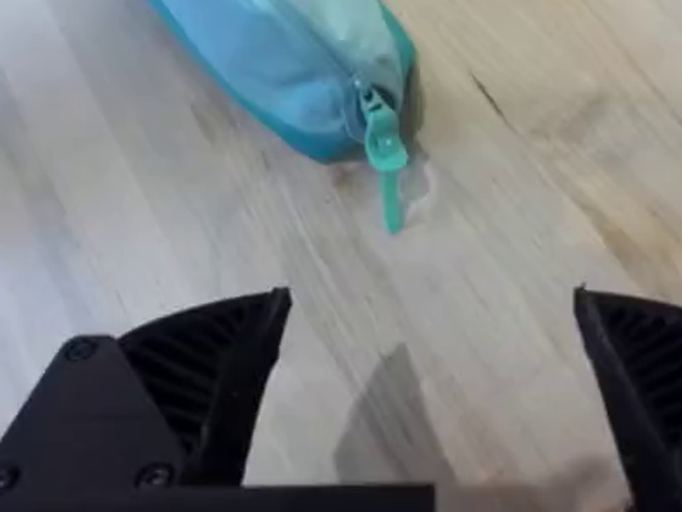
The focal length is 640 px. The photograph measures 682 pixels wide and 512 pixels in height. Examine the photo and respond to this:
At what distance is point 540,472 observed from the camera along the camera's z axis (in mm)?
262

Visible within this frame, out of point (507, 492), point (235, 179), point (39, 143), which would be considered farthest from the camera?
point (39, 143)

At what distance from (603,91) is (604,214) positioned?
0.062m

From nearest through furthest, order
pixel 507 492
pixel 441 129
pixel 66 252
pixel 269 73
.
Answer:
1. pixel 507 492
2. pixel 269 73
3. pixel 441 129
4. pixel 66 252

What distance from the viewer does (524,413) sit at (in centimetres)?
27.0

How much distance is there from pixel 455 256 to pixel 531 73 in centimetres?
9.9

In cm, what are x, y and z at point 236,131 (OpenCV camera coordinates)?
(-5.6, -6.8, 35.6)

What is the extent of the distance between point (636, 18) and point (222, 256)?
24.0 centimetres

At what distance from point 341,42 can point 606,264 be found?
15.1cm

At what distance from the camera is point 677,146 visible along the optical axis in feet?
0.893

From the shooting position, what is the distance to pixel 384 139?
0.281 meters

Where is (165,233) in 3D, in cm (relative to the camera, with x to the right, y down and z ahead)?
(-9.3, -1.2, 35.7)

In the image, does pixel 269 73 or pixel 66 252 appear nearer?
pixel 269 73

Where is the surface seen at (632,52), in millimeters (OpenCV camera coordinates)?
(140, -98, 289)

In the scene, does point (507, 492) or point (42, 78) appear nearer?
point (507, 492)

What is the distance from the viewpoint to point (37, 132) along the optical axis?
0.405 metres

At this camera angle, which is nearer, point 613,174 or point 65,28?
point 613,174

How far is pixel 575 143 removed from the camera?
0.289m

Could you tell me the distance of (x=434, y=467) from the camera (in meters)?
0.279

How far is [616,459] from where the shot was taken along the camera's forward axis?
0.830ft

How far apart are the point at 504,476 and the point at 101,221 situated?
10.02 inches

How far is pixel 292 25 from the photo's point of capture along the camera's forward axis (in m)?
0.256

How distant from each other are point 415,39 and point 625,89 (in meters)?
0.111
